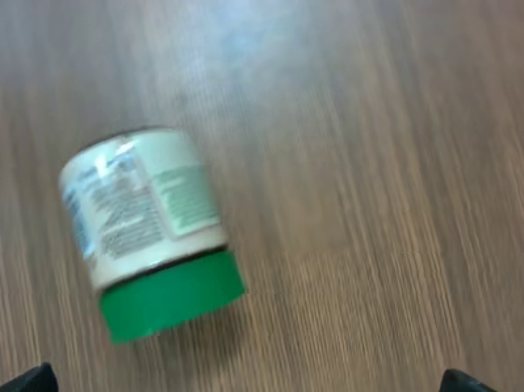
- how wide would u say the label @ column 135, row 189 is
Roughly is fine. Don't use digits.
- Six centimetres.
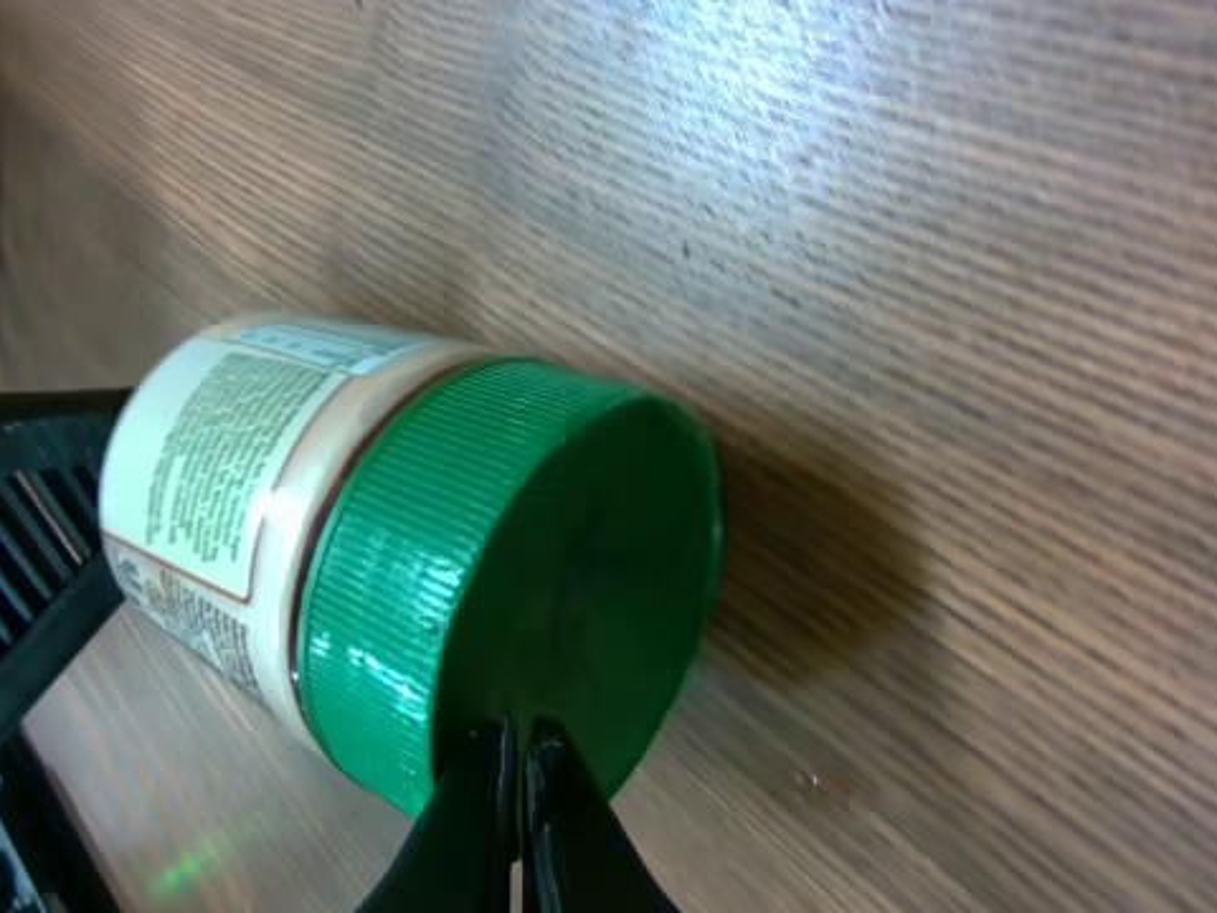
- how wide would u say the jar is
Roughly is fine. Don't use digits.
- Six centimetres.
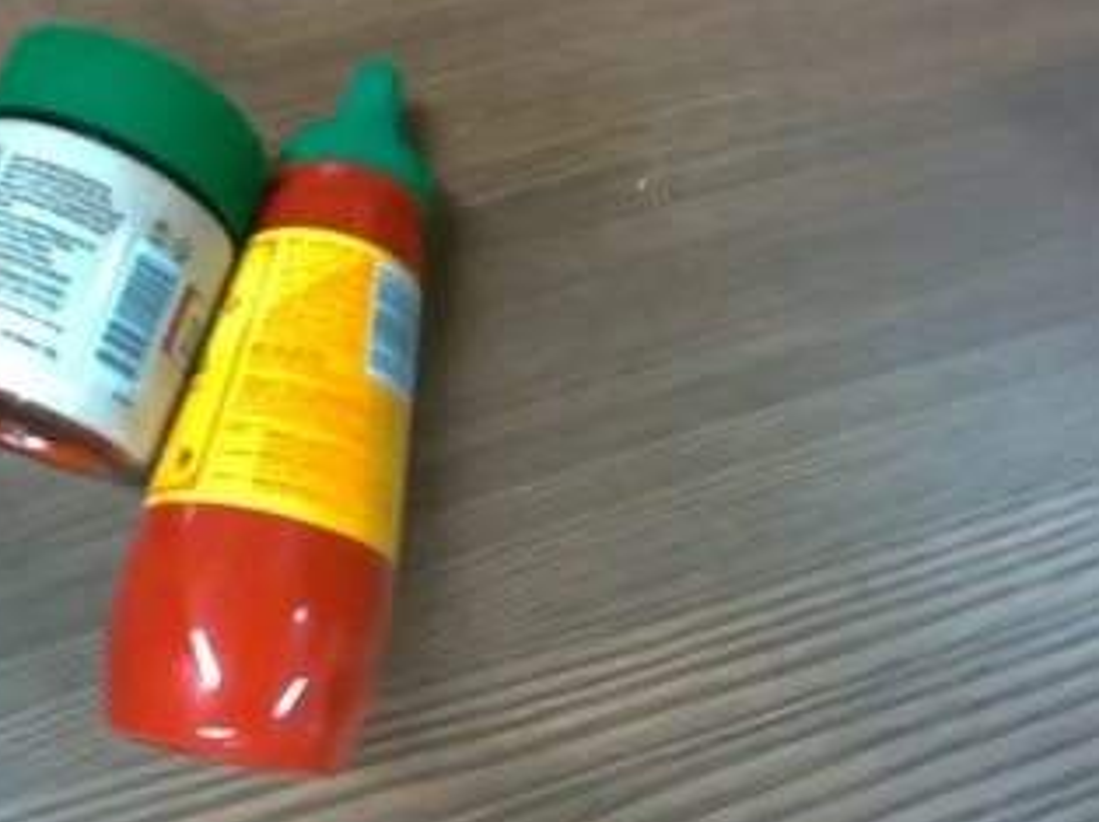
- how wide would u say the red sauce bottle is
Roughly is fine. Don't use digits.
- Five centimetres.
